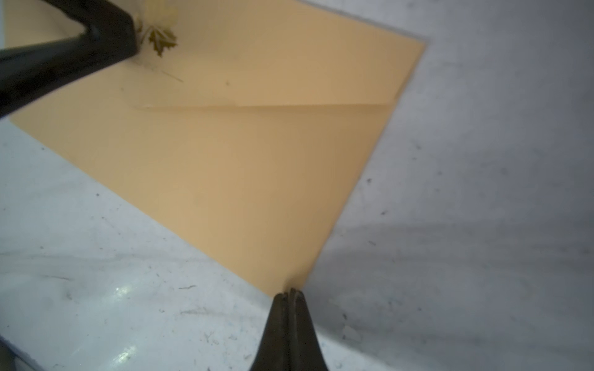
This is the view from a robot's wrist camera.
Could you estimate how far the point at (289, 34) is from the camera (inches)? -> 3.0 inches
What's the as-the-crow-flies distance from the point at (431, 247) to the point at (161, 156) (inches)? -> 4.9 inches
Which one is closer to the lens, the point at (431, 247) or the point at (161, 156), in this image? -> The point at (431, 247)
